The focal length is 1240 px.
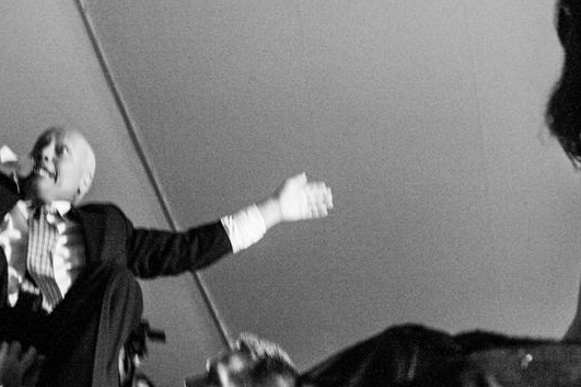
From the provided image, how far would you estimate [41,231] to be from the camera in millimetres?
2368

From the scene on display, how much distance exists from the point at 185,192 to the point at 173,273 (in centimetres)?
88

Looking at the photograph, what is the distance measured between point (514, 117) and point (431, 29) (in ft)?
1.04

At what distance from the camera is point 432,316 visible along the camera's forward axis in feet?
11.1

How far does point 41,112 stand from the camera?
133 inches

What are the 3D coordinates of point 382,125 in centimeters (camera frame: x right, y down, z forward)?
(24, -18, 327)

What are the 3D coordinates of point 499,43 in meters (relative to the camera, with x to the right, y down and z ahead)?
(0.53, -0.38, 3.14)

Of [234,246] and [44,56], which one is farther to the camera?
[44,56]

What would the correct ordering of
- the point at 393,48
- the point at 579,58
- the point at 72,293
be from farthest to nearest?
the point at 393,48 > the point at 72,293 > the point at 579,58

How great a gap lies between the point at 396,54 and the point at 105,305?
4.48 feet

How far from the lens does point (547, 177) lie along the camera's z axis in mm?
3216

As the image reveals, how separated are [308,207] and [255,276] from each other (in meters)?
0.78

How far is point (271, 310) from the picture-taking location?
3504mm

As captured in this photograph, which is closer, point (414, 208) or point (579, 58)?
point (579, 58)

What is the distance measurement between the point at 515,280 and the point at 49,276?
1433 millimetres

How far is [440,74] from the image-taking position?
10.5 feet

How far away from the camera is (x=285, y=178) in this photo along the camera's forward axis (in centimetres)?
340

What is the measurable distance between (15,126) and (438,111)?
112 cm

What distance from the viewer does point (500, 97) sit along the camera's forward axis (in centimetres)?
319

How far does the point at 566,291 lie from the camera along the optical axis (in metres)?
3.25

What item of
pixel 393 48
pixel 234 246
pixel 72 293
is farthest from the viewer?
pixel 393 48

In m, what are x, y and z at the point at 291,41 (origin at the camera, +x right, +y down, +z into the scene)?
(0.00, -0.40, 3.30)

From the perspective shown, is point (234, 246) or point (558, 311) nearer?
point (234, 246)
